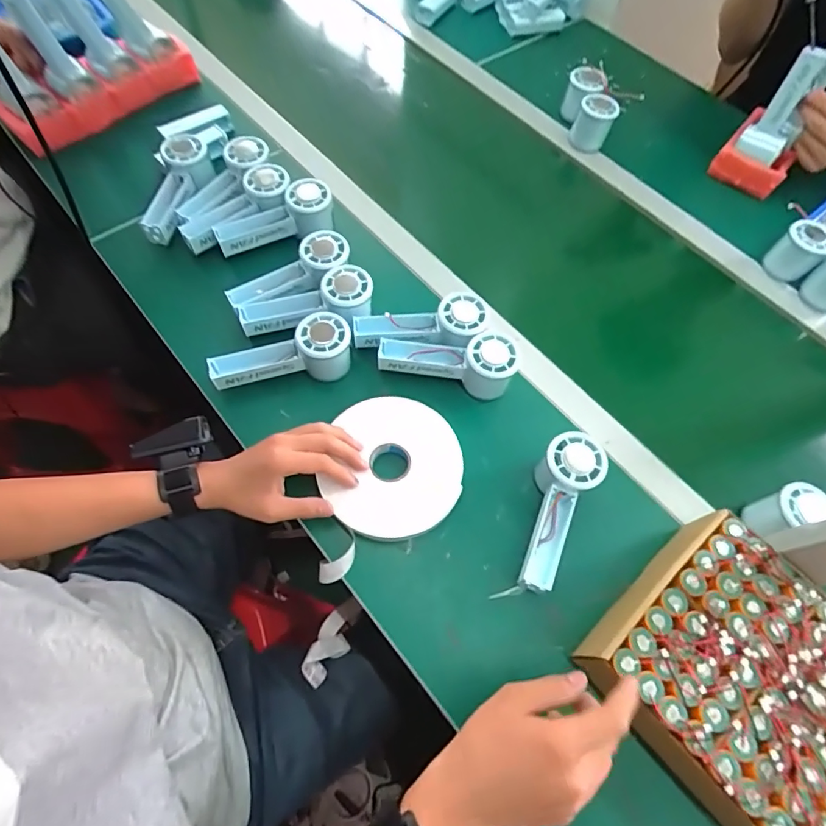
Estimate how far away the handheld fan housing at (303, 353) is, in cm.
52.5
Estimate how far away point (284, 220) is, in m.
0.582
